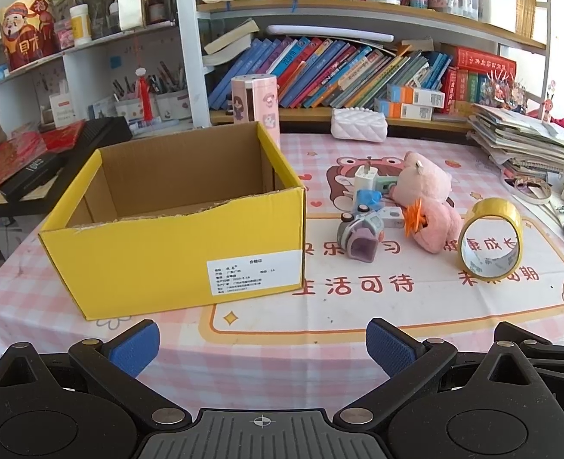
Say how far the pink plush toy near (428, 201) is from the white charger plug near (364, 175).
a) 4.7 cm
b) 10.1 cm
b
What's the camera's distance to the surface at (296, 208)?
a) 14.2 cm
b) 27.1 cm
c) 51.9 cm
b
From this vantage point, how far off is the yellow tape roll near (491, 240)?
a) 39.1 cm
b) 63.3 cm
a
Depth to the white charger plug near (364, 175), please.
a) 43.6 cm
b) 86.9 cm
a
What's the straight distance from the surface at (296, 208) over to the yellow tape roll near (491, 240)?
a) 47.8 cm
b) 31.4 cm
b
